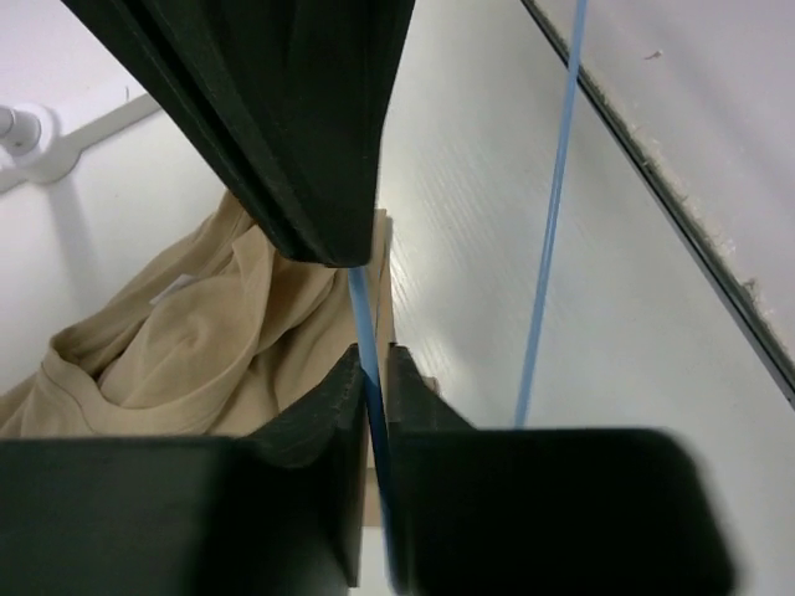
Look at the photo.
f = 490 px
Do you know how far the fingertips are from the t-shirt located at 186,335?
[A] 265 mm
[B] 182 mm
[B]
